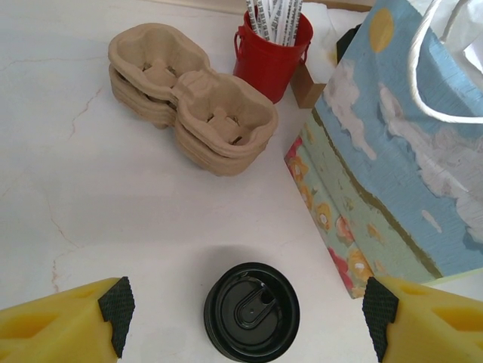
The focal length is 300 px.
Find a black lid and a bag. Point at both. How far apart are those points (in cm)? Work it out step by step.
Black lid: pixel (252, 310), depth ~ 29.4 cm
Bag: pixel (386, 168), depth ~ 25.6 cm
Gap across the image ~ 18.1 cm
Depth gap = 29.4 - 25.6 = 3.8 cm
Straight-line distance = sqrt(gap across the image**2 + depth gap**2) = sqrt(18.1**2 + 3.8**2) = 18.5 cm
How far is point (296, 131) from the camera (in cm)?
46.9
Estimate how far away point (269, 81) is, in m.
0.43
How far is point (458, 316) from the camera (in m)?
0.07
